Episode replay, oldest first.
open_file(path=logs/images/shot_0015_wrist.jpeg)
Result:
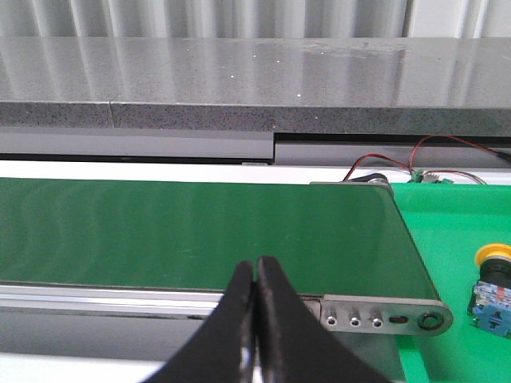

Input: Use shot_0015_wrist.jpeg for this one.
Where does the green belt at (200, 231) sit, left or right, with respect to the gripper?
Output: left
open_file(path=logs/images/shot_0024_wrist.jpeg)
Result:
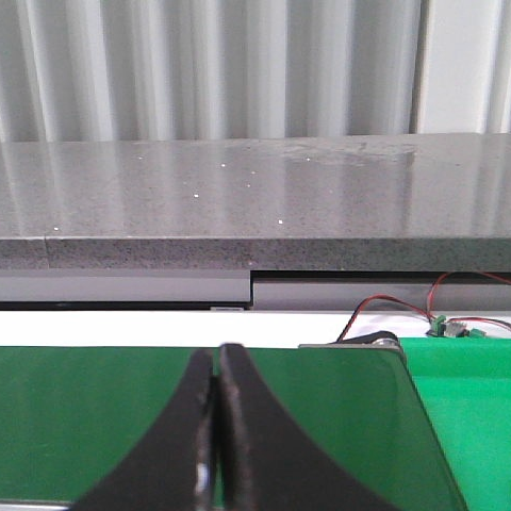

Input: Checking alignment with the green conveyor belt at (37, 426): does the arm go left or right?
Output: left
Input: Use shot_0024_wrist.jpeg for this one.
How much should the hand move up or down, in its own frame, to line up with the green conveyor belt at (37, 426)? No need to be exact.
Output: 6 inches down
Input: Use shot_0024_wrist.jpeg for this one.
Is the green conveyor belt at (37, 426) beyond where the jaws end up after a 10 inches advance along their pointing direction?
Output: no
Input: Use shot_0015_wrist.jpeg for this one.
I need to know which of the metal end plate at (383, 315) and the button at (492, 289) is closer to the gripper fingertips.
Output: the metal end plate
